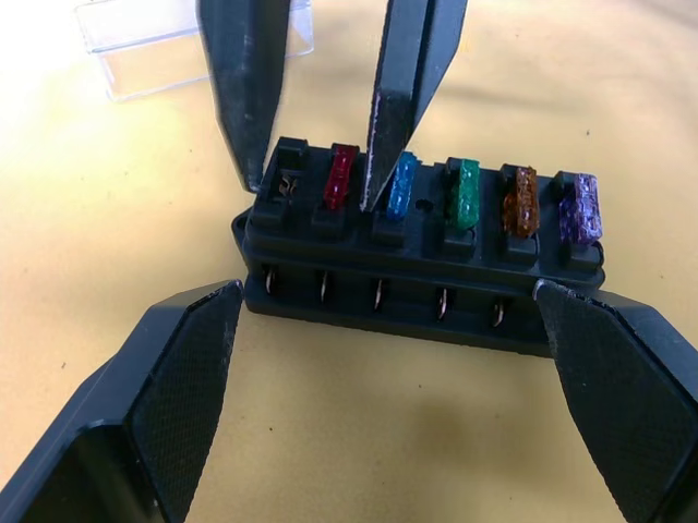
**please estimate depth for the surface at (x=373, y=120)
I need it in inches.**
approximately 3.8 inches

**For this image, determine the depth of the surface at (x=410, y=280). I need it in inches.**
approximately 4.5 inches

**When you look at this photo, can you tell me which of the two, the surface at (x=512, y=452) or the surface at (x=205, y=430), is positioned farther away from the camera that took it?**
the surface at (x=512, y=452)

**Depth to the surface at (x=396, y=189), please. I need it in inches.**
approximately 4.4 inches

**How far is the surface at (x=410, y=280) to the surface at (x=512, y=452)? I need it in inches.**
approximately 2.0 inches

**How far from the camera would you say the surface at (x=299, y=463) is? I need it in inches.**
approximately 4.2 inches

